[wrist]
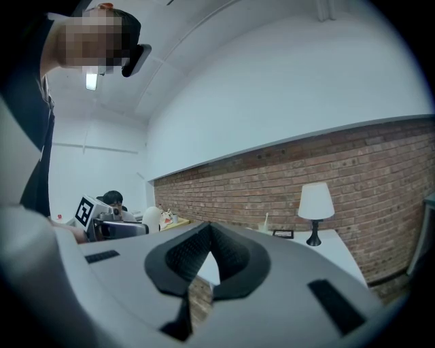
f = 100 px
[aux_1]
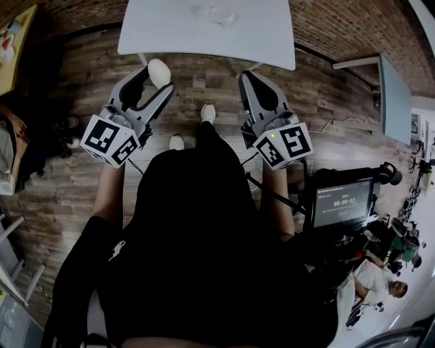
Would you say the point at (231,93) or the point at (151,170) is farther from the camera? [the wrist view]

The farther one is the point at (151,170).

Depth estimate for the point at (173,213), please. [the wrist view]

About 1603mm.

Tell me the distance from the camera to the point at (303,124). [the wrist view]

That's 510mm.

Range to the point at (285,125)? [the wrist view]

Looks like 581mm.

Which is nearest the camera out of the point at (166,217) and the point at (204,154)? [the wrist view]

Pretty sure it's the point at (204,154).

